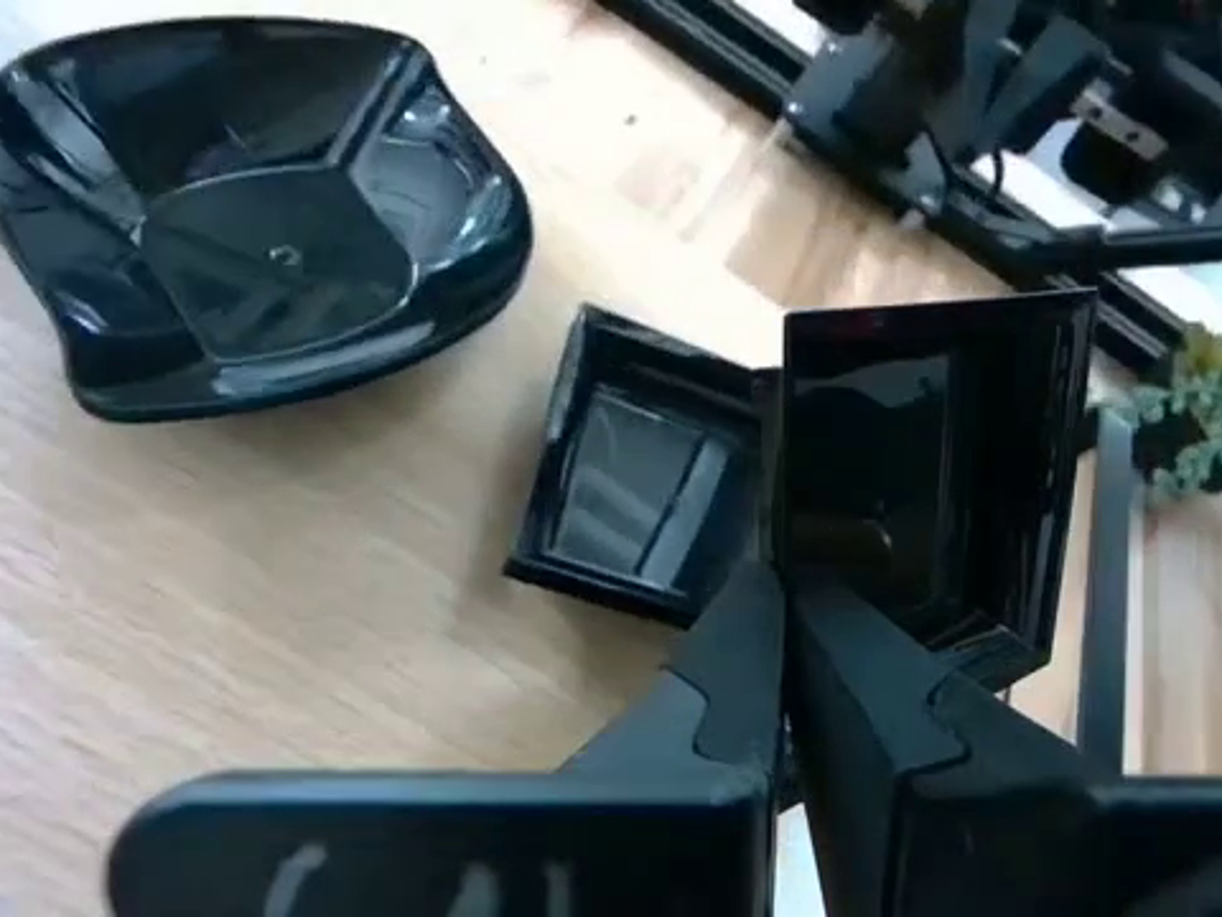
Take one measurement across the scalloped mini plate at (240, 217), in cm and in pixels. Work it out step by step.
Real span ≈ 8.8 cm
Opposite edges: (12, 254), (495, 153)
Span in the image = √((495 - 12)² + (254 - 153)²) = 493 px
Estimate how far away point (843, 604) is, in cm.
9.2
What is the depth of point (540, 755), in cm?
14.9
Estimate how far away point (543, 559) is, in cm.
15.3
